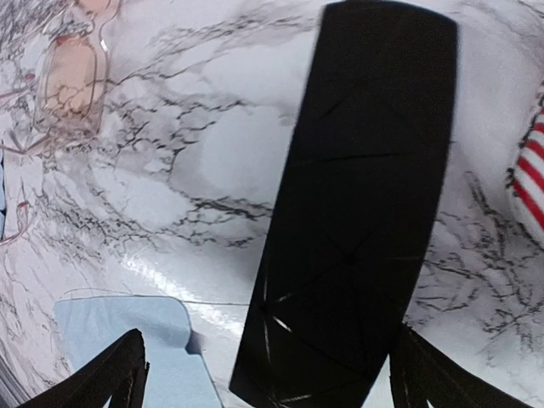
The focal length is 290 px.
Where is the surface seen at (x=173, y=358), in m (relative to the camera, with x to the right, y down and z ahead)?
(-0.052, 0.088, 0.145)

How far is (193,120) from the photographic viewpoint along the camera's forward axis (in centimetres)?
14.0

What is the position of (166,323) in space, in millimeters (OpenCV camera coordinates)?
(-54, 67, 145)

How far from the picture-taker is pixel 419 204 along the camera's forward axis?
10.5 cm

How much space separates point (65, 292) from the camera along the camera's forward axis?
0.172m

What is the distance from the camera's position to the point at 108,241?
0.515ft

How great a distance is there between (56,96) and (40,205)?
8.5 centimetres

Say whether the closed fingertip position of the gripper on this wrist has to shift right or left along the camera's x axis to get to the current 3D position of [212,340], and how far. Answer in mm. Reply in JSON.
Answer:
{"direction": "left", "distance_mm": 28}

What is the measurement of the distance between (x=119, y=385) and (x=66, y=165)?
6.12 inches

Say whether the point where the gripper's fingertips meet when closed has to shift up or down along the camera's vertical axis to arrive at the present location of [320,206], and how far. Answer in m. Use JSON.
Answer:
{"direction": "up", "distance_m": 0.050}

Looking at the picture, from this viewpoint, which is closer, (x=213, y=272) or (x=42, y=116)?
(x=213, y=272)

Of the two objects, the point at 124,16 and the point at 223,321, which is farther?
the point at 124,16

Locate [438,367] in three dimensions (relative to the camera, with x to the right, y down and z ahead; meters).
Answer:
(0.048, 0.046, 0.063)

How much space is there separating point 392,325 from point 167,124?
5.62 inches

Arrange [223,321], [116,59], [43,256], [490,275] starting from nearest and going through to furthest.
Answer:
[490,275] → [223,321] → [116,59] → [43,256]

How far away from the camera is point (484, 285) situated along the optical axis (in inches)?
3.95

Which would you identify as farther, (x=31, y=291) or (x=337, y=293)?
(x=31, y=291)

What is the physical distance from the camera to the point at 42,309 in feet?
0.607

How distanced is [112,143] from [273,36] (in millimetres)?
108

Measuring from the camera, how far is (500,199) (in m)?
0.099

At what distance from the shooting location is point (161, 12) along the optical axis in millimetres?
147

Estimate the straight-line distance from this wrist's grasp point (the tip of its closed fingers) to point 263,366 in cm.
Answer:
4.1

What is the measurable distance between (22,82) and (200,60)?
0.212 meters

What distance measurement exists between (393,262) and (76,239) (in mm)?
187

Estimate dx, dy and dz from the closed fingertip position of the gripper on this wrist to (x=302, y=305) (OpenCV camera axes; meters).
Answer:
(0.015, -0.008, 0.025)

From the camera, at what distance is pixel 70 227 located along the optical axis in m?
0.168

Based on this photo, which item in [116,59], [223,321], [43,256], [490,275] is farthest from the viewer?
[43,256]
